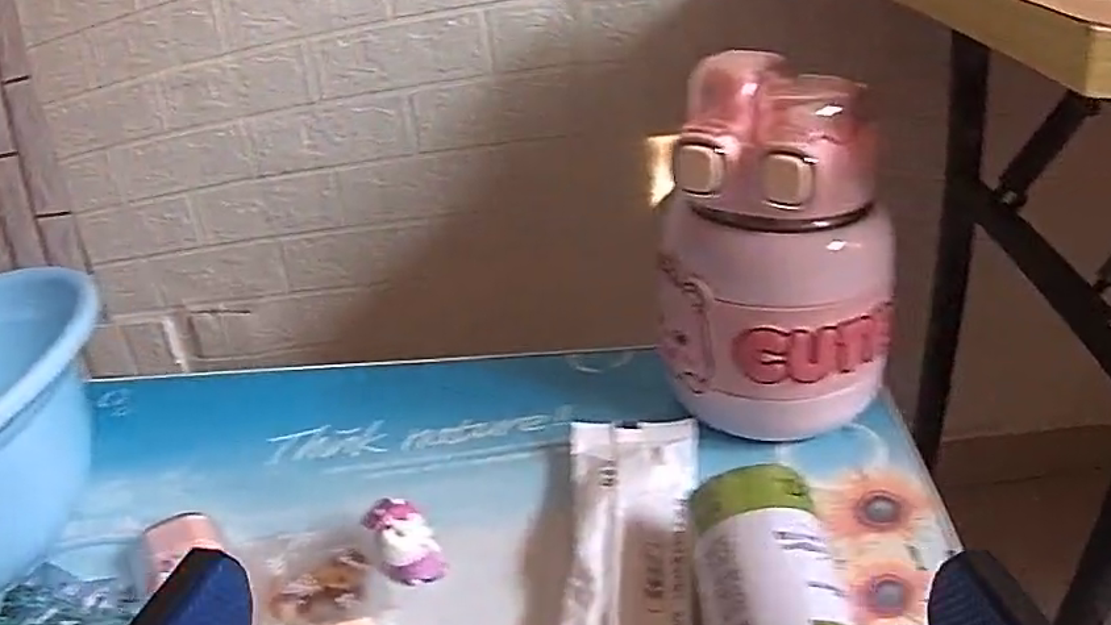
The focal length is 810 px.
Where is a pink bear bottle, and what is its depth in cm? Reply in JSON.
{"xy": [773, 229], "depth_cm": 31.4}
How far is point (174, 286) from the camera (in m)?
0.950
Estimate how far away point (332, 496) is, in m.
0.347
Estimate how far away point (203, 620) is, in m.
0.093
